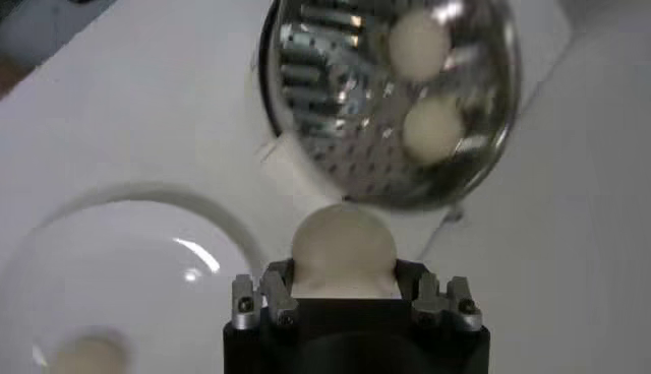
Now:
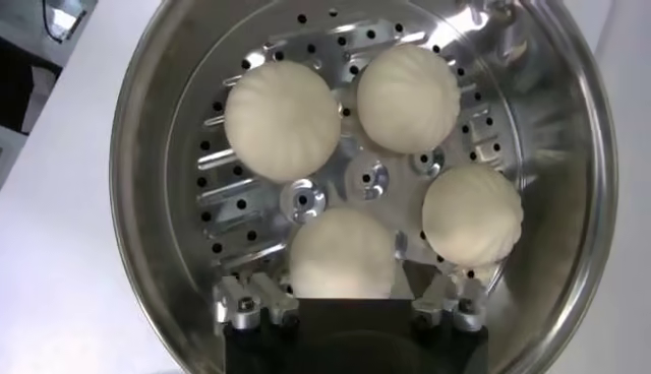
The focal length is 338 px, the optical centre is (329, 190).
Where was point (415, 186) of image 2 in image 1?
[405, 101]
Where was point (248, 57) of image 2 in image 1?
out of view
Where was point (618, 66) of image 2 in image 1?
[541, 111]
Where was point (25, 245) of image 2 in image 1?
[109, 56]
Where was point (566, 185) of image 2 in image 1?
[488, 124]
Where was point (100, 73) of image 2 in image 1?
out of view
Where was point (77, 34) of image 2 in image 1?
out of view
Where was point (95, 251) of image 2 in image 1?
[157, 83]
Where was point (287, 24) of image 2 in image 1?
out of view
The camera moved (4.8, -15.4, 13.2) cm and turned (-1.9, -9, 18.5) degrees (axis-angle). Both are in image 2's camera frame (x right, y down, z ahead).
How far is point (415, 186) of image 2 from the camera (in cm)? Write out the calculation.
In image 1: (405, 101)
Lens distortion: small
Corrected for the turn = (405, 101) rotated by (1.9, 9, -18.5) degrees = (427, 56)
Parallax in y = 56 - 186 = -130 px
Pixels from centre = 56 - 190 = -134 px
Depth = (focal length × move down - pixels from centre × move ahead) / parallax = (338 × (-15.4) - (-134) × 13.2) / (-130) = (-5205.2 - (-1768.8)) / (-130) = -3436.4 / (-130) = 26.4 cm
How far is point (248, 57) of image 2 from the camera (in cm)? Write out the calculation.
In image 1: out of view, so can't triangulate
Depth ≈ 23.2 cm
